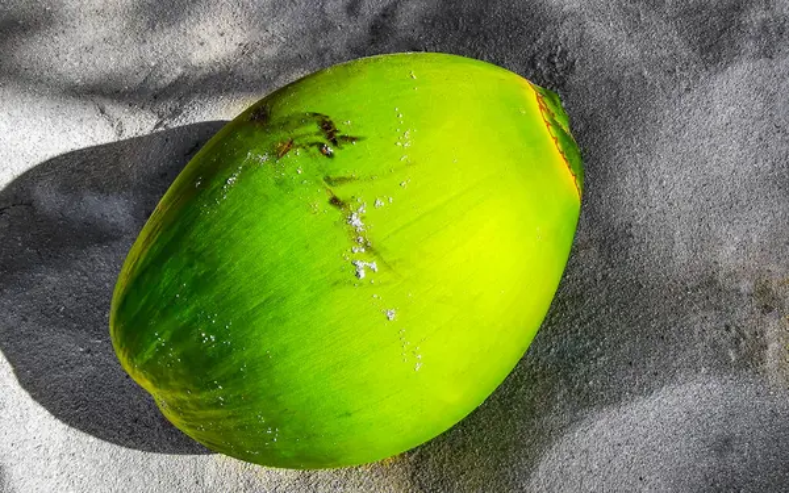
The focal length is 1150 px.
(1) how wide the green coconut located at (351, 262) is in centimeters? Roughly is fine. Number only.
Solution: 18
